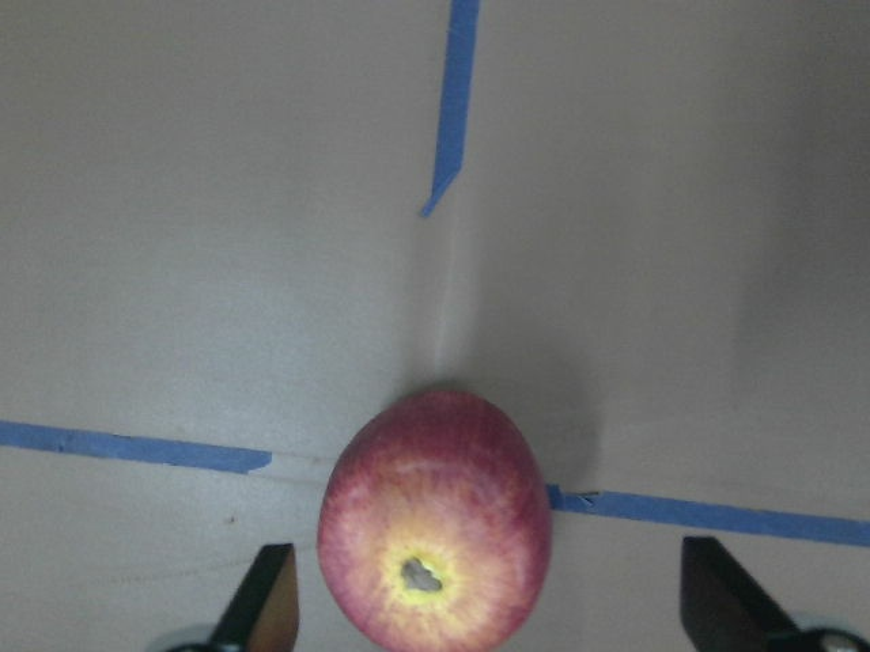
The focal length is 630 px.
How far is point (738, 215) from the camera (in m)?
0.221
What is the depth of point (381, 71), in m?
0.223
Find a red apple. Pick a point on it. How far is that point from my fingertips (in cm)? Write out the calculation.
Where the fingertips would meet: pixel (484, 553), depth ≈ 16.0 cm
Red apple: pixel (437, 533), depth ≈ 17.6 cm
Forward = object depth - fingertip depth = 17.6 - 16.0 = 1.6 cm
Right of the fingertips ≈ -1.2 cm
Down from the fingertips ≈ 0.0 cm
Total distance = sqrt(forward^2 + right^2 + down^2) = sqrt(1.6^2 + (-1.2)^2 + 0.0^2) = 2.0 cm
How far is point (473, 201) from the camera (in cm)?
22.6
